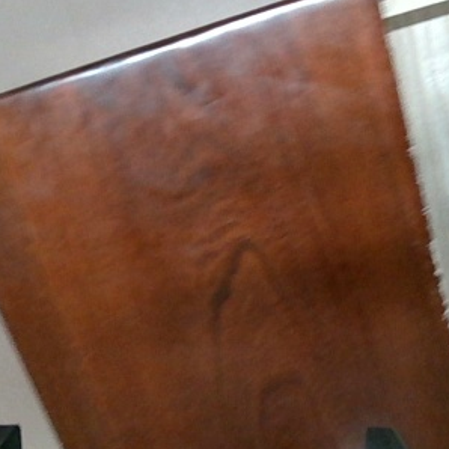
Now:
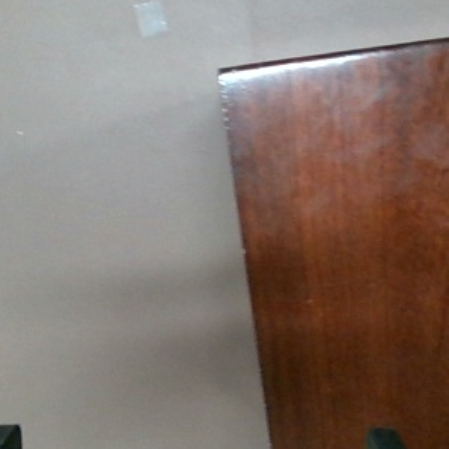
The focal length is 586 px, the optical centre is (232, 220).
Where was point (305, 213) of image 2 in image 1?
[41, 259]
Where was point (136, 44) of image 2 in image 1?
out of view
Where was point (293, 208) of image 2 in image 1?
[29, 256]
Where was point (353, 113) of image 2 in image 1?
[63, 149]
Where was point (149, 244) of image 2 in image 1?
hidden
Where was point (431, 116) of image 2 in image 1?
[148, 139]
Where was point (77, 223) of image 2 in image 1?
out of view
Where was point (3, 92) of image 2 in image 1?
out of view
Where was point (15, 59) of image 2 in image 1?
out of view
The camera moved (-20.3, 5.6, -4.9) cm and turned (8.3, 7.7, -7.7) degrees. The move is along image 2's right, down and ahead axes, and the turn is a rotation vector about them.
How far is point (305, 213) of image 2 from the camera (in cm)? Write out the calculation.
Same point in image 1: (41, 259)
Lens distortion: small
Without the rotation = (41, 259) rotated by (-8.3, -7.7, 7.7) degrees = (-65, 317)
Shift in x = -65 − 305 = -370 px
Pixels from centre = -65 − 232 = -297 px
Depth = (focal length × move right − pixels from centre × move ahead) ÷ shift = (586 × (-20.3) − (-297) × (-4.9)) ÷ (-370) = (-11895.8 − 1455.3) ÷ (-370) = -13351.1 ÷ (-370) = 36.1 cm
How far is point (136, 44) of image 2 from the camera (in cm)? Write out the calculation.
Same point in image 1: out of view, so can't triangulate
Depth ≈ 54.8 cm
